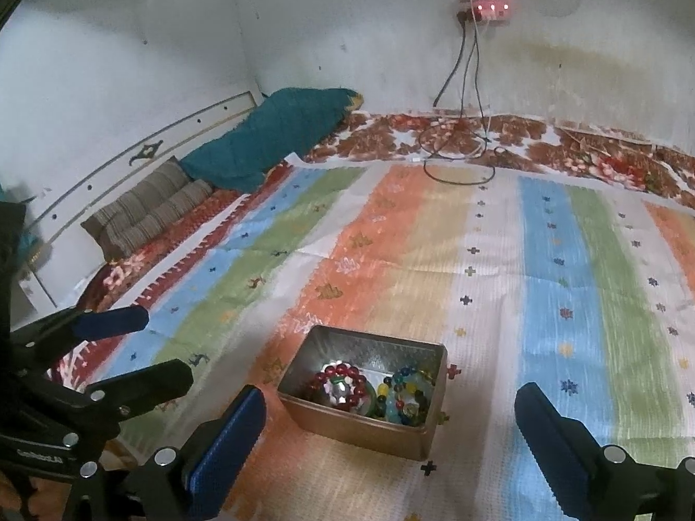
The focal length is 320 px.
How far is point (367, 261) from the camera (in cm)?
50.2
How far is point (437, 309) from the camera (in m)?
0.419
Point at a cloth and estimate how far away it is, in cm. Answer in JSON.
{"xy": [552, 285], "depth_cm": 42.1}
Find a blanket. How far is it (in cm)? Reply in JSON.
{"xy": [275, 134], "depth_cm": 84.6}
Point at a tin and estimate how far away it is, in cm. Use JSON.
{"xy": [365, 426], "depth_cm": 25.1}
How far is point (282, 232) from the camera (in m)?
0.594
